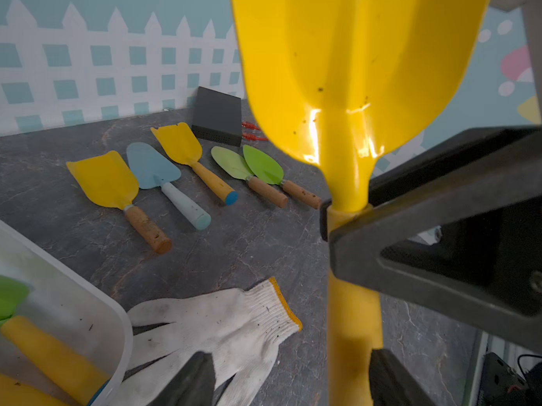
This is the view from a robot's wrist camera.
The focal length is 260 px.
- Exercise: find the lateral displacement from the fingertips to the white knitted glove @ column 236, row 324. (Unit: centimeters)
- 6.3 centimeters left
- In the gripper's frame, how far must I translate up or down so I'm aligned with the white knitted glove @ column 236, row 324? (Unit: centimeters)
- 16.2 centimeters down
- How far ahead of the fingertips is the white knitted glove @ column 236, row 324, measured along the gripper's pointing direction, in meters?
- 0.167 meters
